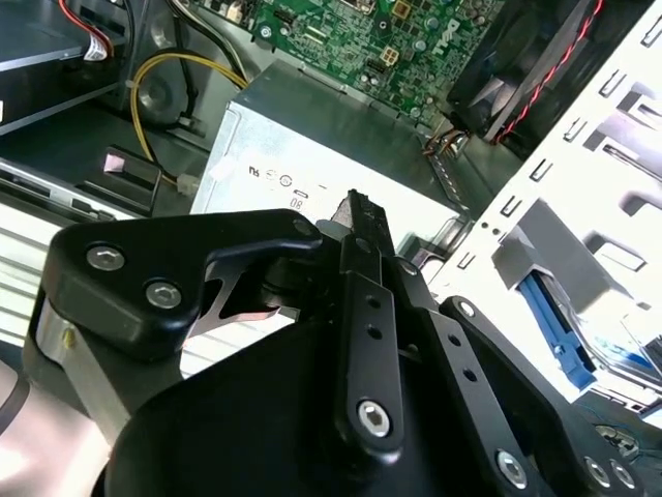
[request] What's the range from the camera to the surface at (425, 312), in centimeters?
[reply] 10.1
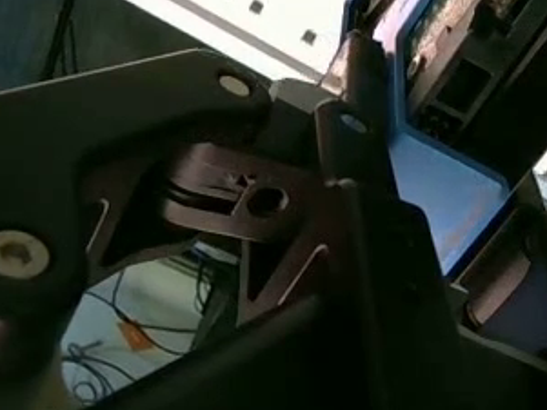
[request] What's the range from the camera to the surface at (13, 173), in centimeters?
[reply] 8.4
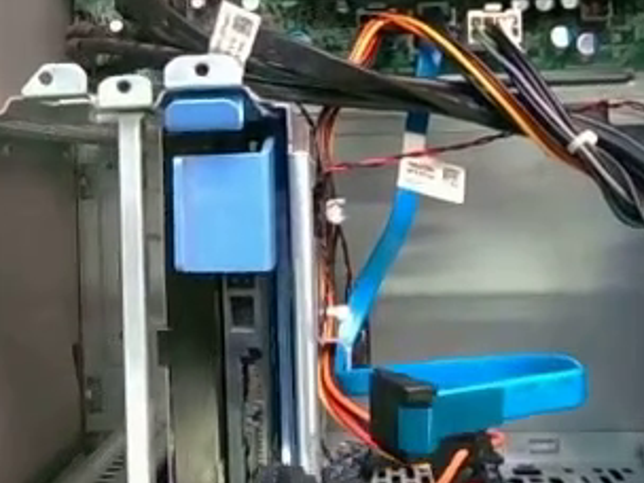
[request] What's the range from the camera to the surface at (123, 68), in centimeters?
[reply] 31.9
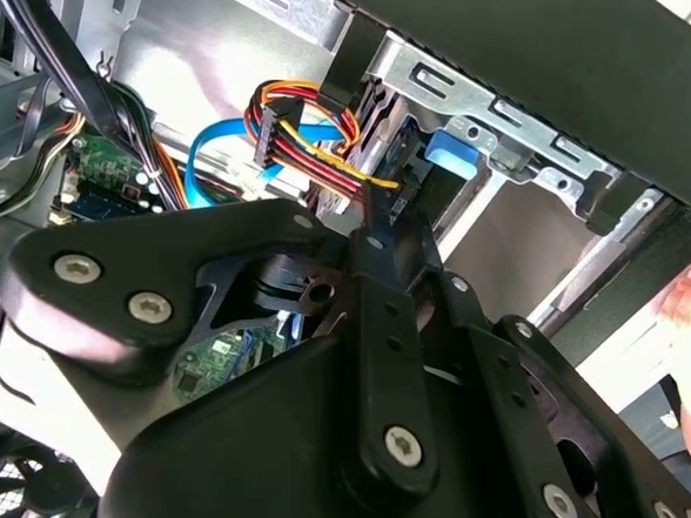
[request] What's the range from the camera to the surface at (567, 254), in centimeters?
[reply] 18.9
